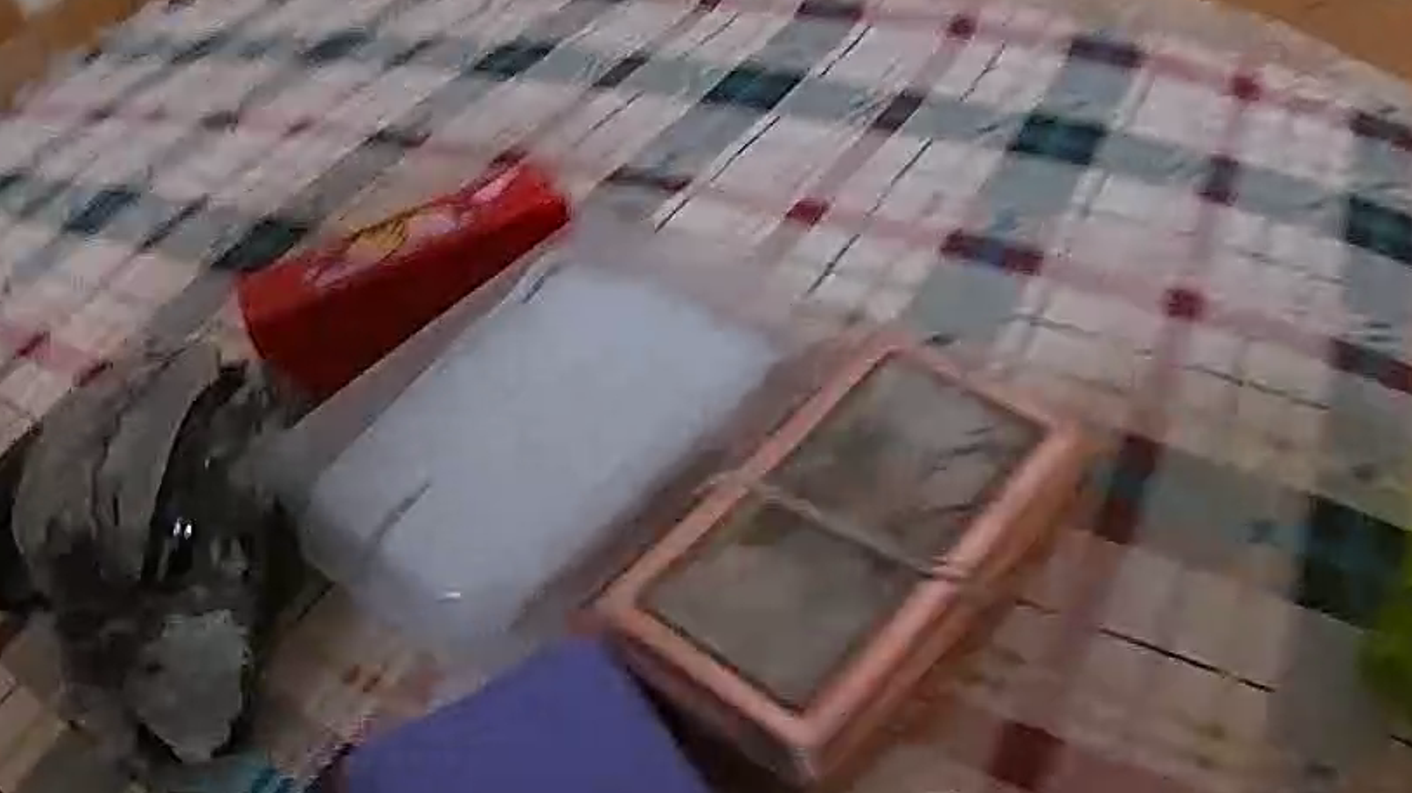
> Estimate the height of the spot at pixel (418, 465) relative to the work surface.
0.024 metres
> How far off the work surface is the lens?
0.129 metres
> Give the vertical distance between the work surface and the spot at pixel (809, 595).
0.018 metres
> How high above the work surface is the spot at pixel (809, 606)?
0.017 metres
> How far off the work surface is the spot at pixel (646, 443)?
0.021 metres
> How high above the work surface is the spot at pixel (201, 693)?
0.020 metres
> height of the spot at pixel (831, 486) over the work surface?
0.018 metres
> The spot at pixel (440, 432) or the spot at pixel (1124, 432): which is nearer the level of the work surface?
the spot at pixel (1124, 432)
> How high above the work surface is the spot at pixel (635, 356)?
0.022 metres
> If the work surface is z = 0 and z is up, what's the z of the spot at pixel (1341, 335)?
0.000 metres
